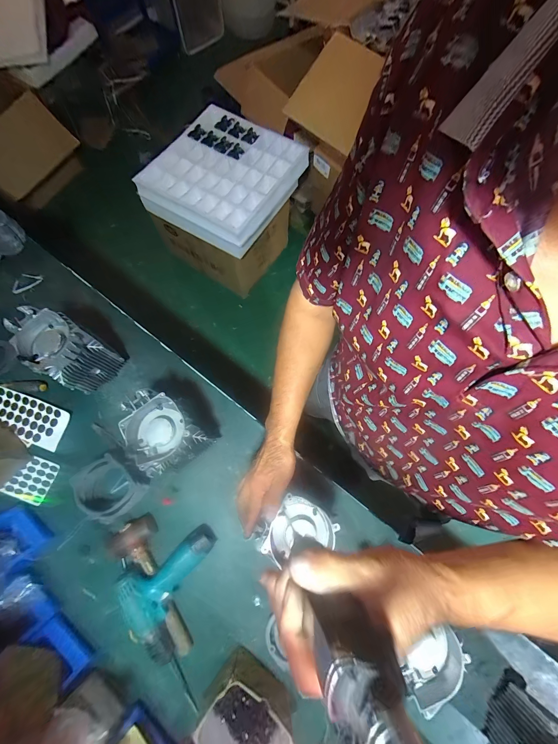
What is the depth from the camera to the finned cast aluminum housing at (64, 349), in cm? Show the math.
Edge pixels: (4, 318), (100, 387)
True size across the view ≈ 28.1 cm
Apparent size = √((100 − 4)² + (387 − 318)²) = 118 px
Focal length ≈ 280 px
Depth = focal length × true size / apparent size = 280 × 28.1 / 118 = 66.7 cm
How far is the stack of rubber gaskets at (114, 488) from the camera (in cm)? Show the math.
Edge pixels: (83, 512), (134, 465)
True size across the view ≈ 15.9 cm
Apparent size = √((134 − 83)² + (512 − 465)²) = 69 px
Depth = focal length × true size / apparent size = 280 × 15.9 / 69 = 64.5 cm
